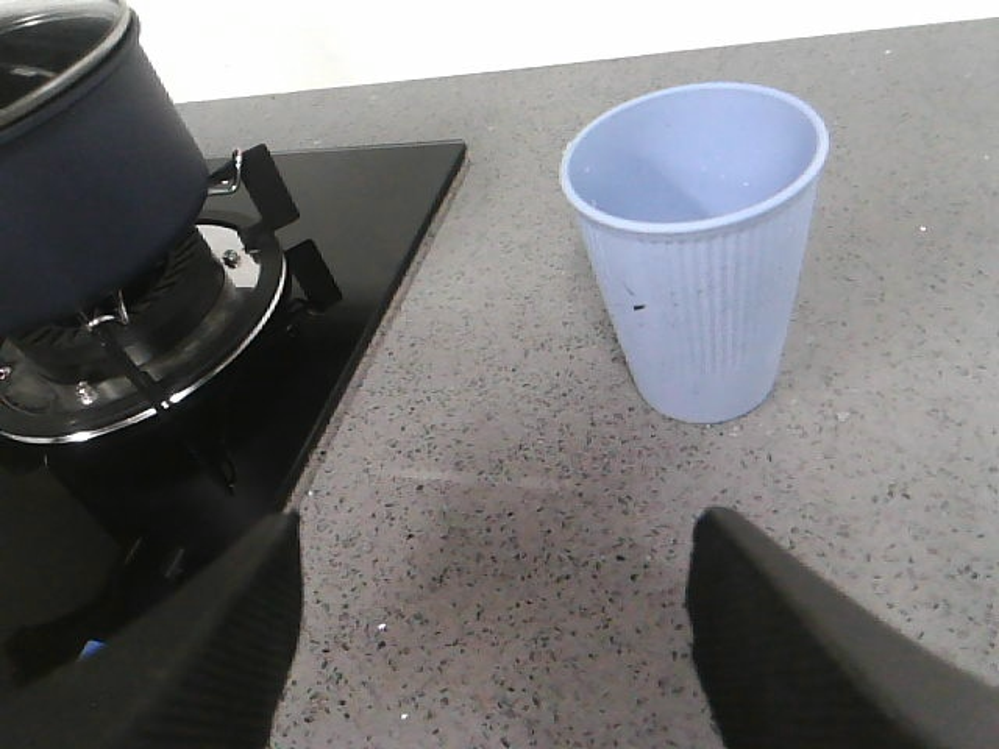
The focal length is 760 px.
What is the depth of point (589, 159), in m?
0.276
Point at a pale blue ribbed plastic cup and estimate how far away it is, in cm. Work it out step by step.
Location: (692, 180)
Edge pixels: (641, 393), (711, 82)
Apparent span = sqrt((711 - 641)^2 + (393 - 82)^2) = 319 px
True span ≈ 11.9 cm
Depth = focal length * true span / apparent span = 760 * 11.9 / 319 = 28.4 cm
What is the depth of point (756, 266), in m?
0.236
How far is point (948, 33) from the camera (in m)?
0.461
